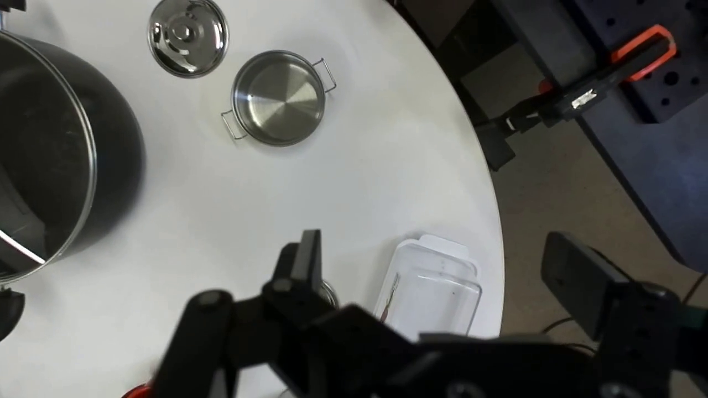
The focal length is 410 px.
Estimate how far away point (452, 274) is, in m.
0.480
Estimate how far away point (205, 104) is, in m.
0.472
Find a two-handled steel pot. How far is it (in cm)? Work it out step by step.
Pixel: (280, 99)
Edges: (269, 144), (288, 51)
Apparent size = √((288 - 269)² + (144 - 51)²) = 95 px
True size ≈ 10.4 cm
Depth = focal length · true size / apparent size = 410 · 10.4 / 95 = 44.9 cm
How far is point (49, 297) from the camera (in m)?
0.524
